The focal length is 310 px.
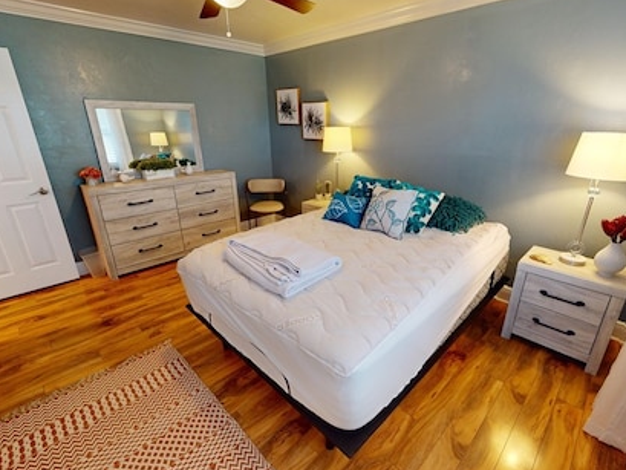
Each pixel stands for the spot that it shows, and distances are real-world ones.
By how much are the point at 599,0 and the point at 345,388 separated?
253 centimetres

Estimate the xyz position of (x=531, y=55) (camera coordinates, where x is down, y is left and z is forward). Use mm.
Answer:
(-1197, -1473, 2053)

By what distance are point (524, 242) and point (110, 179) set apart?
3746mm

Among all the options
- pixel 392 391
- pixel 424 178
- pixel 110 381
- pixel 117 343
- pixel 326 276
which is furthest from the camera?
pixel 424 178

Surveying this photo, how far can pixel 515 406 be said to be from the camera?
1.60 m

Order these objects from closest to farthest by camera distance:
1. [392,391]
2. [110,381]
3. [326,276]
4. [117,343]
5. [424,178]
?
[392,391] → [326,276] → [110,381] → [117,343] → [424,178]

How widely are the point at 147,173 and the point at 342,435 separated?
3005 millimetres

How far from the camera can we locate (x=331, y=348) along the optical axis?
111cm

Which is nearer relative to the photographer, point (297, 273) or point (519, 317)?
point (297, 273)

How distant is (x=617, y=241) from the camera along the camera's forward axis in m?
1.68

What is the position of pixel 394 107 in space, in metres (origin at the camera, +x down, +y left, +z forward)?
(-1.16, -0.76, 2.86)

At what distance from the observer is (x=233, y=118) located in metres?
3.87

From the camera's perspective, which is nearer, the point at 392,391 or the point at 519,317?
the point at 392,391

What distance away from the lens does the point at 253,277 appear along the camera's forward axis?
5.10 feet

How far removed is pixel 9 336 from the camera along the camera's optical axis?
231cm

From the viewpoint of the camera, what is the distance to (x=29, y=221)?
9.18 ft

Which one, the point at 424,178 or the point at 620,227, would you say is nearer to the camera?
the point at 620,227

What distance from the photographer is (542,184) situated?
2163 millimetres

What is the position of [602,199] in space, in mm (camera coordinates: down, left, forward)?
(-226, -1871, 1951)

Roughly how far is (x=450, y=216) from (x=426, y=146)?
0.84 metres

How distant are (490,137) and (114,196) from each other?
3.21 meters

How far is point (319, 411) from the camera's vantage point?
49.5 inches

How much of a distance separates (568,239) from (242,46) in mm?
3750
